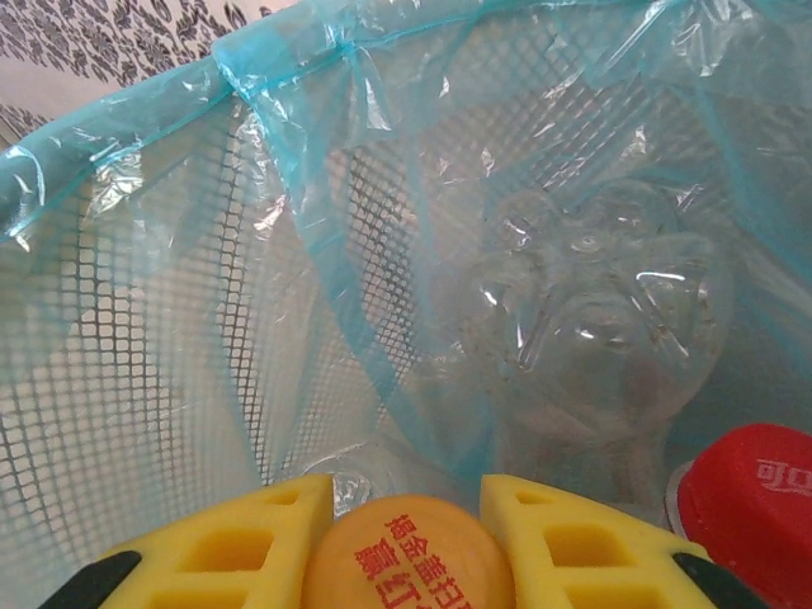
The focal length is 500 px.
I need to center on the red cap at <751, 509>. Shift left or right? right
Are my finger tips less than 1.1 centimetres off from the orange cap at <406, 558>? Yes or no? No
